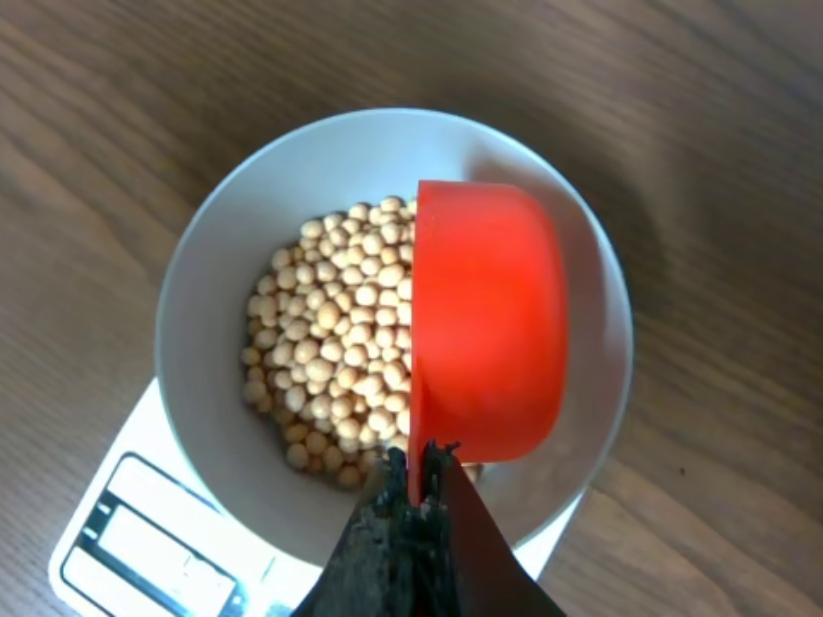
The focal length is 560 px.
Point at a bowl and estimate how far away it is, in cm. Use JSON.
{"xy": [350, 160], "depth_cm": 16.3}
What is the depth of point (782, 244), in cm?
21.9
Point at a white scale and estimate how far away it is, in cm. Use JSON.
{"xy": [156, 556], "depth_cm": 19.8}
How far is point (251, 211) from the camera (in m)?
0.160
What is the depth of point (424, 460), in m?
0.088
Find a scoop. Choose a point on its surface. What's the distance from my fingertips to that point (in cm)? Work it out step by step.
Where the fingertips would meet: at (399, 509), depth ≈ 9.5 cm
Scoop: at (487, 331), depth ≈ 9.5 cm
Ahead = object depth - fingertip depth = 9.5 - 9.5 = 0.0 cm
Right of the fingertips ≈ 1.5 cm
Down from the fingertips ≈ -3.0 cm
Distance = √(ahead² + right² + down²) = √(0.0² + 1.5² + (-3.0)²) = 3.4 cm
